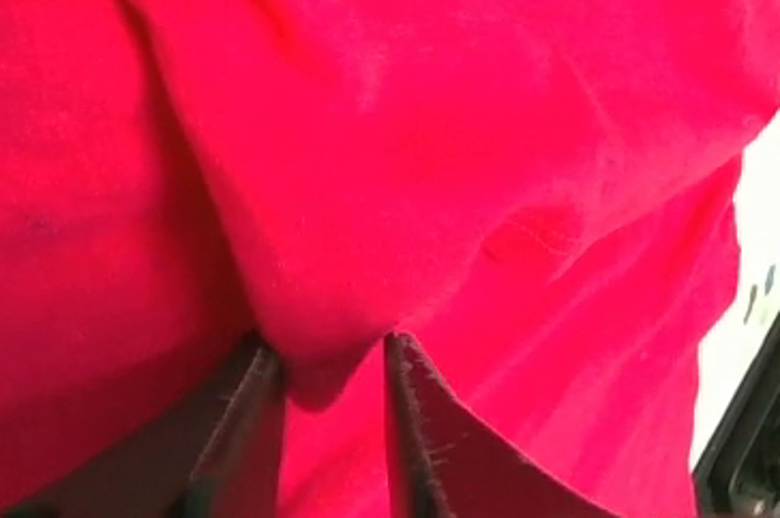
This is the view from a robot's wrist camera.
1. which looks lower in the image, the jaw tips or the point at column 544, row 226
the jaw tips
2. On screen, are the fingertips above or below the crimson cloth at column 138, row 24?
below
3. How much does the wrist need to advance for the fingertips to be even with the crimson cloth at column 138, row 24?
0.6 inches
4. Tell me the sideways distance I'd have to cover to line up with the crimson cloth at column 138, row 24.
1.0 inches to the left
